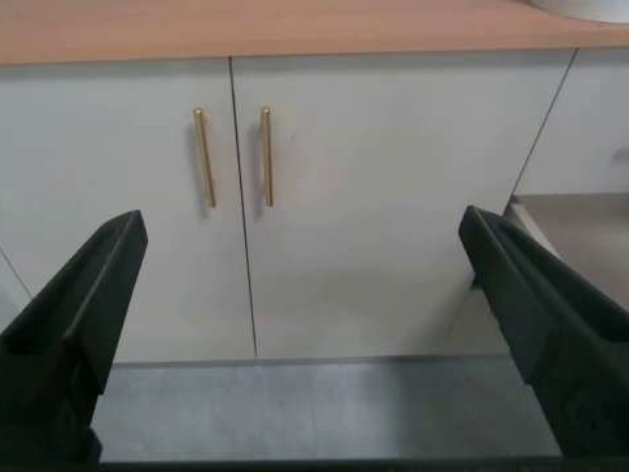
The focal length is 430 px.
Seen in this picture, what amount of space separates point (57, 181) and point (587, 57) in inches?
27.46

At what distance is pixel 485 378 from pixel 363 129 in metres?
0.77

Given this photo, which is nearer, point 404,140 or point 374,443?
point 404,140

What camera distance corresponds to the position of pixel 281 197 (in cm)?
62.8

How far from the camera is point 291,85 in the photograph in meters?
0.51

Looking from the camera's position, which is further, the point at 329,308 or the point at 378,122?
the point at 329,308

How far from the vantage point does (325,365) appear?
1.06 metres

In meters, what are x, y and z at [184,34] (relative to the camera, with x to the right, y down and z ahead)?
(-0.147, -0.227, 0.467)

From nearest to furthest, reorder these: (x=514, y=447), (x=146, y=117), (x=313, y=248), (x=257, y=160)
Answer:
(x=146, y=117), (x=257, y=160), (x=313, y=248), (x=514, y=447)

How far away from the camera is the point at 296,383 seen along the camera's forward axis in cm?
101.8

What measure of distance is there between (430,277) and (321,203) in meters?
0.28

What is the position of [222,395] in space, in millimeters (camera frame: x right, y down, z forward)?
(-220, 378, 981)

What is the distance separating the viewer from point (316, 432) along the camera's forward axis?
3.080ft

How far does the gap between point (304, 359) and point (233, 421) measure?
8.80 inches

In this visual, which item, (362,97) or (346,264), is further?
(346,264)

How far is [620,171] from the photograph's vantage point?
2.197ft

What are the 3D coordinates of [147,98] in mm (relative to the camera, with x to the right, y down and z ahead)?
(-203, -166, 498)

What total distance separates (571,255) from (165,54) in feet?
2.67

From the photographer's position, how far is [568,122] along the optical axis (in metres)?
0.60

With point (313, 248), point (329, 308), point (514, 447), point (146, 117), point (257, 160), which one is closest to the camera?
point (146, 117)

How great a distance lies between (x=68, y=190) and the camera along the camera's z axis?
1.883 ft

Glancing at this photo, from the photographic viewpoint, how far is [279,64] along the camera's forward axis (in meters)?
0.49

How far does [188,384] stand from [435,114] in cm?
81.3
